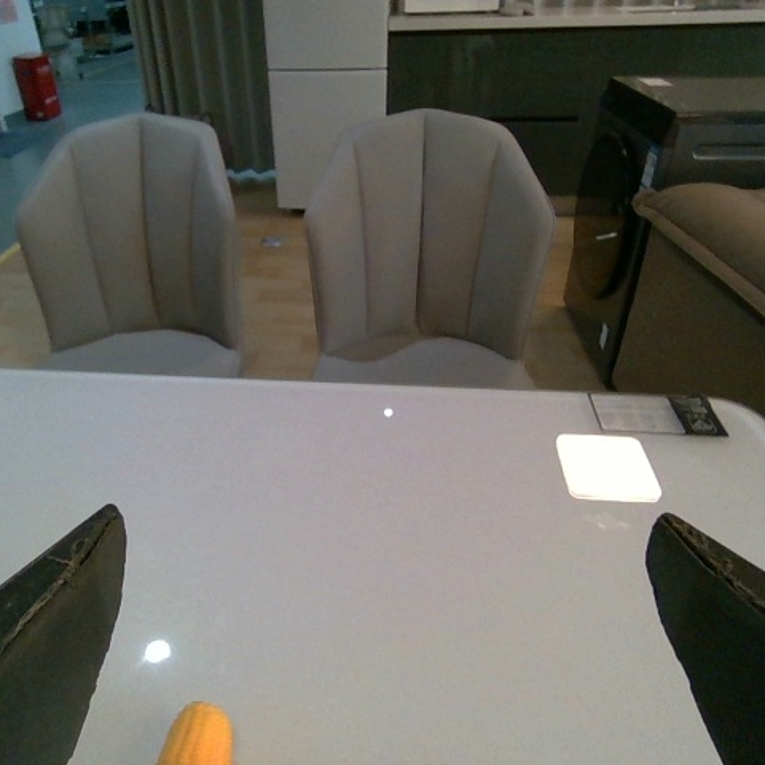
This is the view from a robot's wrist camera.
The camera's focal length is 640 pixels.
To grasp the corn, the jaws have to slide left.
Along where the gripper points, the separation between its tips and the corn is 0.142 metres.
